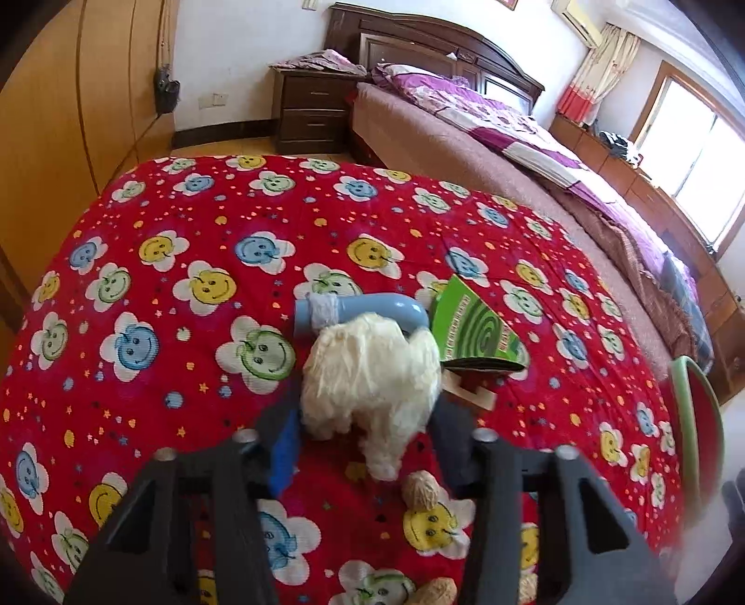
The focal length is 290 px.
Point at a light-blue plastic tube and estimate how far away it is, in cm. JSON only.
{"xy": [316, 312], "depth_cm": 12.8}
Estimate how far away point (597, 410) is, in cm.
14.8
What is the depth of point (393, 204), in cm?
23.6
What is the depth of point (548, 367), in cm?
16.4
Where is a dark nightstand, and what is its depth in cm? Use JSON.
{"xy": [311, 112], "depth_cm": 126.4}
